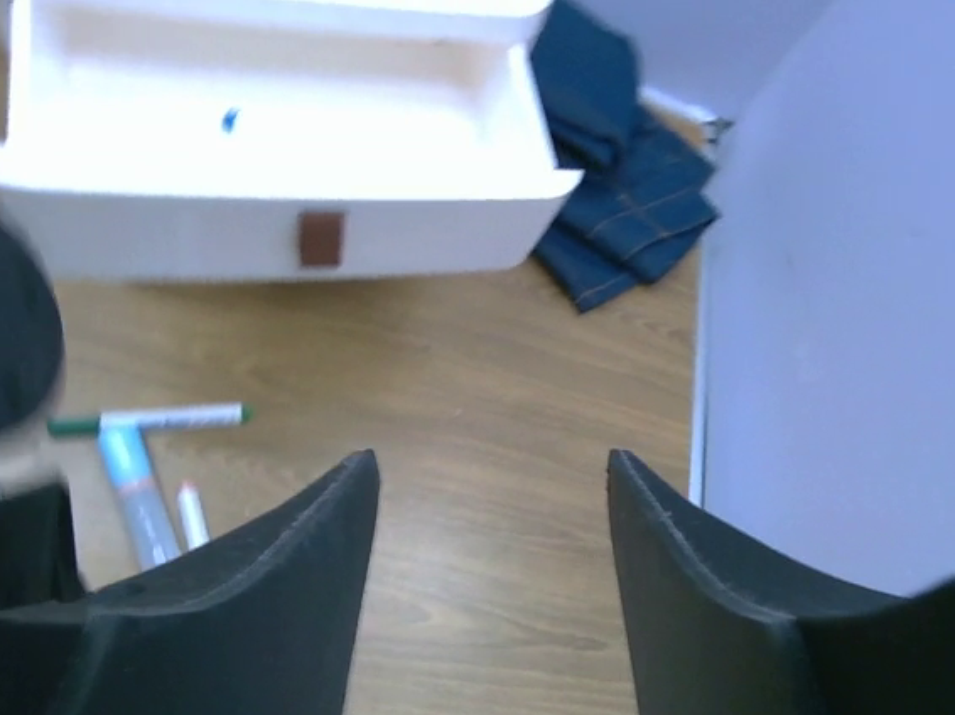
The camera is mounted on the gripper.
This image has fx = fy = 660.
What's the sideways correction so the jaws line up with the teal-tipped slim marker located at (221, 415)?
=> 19.7 cm left
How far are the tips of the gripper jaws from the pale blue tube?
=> roughly 36.6 cm
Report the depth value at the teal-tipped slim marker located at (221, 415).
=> roughly 45.5 cm
